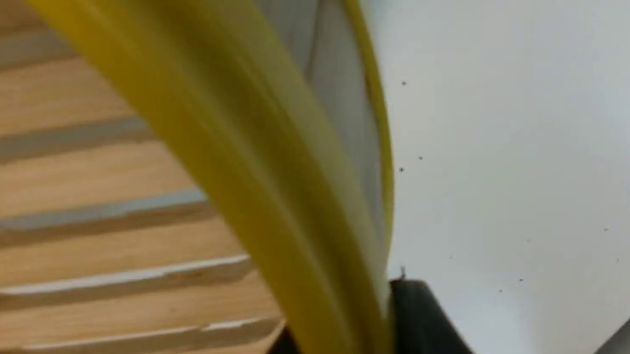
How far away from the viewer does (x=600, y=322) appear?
0.818ft

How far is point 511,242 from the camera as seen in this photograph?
0.23 meters

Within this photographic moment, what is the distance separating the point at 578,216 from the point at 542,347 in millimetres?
55

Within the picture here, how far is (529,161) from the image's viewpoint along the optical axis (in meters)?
0.22

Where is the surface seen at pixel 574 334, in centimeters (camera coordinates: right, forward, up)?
(8.6, 25.3, -5.2)

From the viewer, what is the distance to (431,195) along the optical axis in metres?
0.23

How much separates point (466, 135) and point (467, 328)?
0.08m

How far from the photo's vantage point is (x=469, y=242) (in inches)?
9.22

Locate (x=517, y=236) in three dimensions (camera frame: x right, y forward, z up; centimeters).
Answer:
(6.1, 23.2, -1.8)

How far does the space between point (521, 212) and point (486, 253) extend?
18 mm

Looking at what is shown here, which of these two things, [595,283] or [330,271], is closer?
[330,271]

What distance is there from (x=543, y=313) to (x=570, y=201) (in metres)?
0.04

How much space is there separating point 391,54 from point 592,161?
0.219 ft

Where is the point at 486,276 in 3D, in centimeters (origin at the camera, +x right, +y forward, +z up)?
(5.4, 24.2, -3.1)

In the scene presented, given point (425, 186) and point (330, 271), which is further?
point (425, 186)

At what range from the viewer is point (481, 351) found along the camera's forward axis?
0.855 ft

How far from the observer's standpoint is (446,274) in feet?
0.79

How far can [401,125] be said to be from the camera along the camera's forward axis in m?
0.21

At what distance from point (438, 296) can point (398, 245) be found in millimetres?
25

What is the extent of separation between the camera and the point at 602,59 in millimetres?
197
